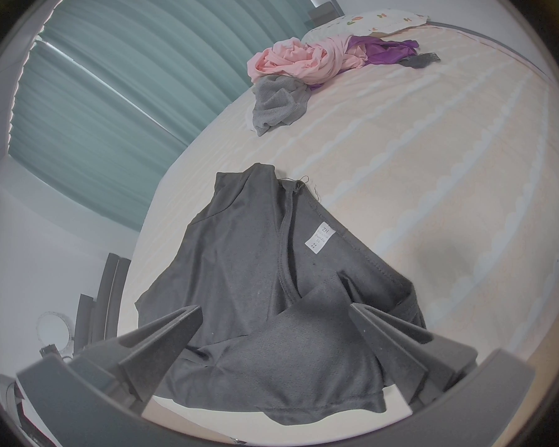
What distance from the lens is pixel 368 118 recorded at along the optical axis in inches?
8.15

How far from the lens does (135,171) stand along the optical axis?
1320 millimetres

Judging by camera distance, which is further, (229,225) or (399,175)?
(229,225)

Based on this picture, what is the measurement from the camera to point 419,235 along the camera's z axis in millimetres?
119

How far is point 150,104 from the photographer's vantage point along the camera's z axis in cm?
94.2

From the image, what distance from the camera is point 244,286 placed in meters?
0.191

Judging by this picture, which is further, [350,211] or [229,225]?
[229,225]

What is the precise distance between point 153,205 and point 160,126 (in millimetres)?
843

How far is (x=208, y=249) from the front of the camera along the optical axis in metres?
0.260

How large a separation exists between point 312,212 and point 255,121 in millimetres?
302

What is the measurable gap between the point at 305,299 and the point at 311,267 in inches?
1.29

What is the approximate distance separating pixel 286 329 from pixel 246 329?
5.3 cm

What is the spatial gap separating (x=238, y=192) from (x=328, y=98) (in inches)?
11.00

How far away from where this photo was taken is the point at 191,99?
1055mm

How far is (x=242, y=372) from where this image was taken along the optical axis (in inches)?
5.10

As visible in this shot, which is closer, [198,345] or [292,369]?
[292,369]

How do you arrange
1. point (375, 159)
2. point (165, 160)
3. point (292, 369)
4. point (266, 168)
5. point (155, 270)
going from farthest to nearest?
point (165, 160) > point (155, 270) > point (266, 168) > point (375, 159) > point (292, 369)

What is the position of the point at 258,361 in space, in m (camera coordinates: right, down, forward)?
(-0.020, 0.139, 0.130)

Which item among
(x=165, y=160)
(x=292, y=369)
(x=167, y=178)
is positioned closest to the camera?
(x=292, y=369)

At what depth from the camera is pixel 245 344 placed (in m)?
0.146

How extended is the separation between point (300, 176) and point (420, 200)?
0.510 feet

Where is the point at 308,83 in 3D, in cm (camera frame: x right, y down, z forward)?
(7.9, -36.0, 33.4)

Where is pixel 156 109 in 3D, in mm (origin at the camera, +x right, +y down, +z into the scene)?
(-1058, -1006, 998)
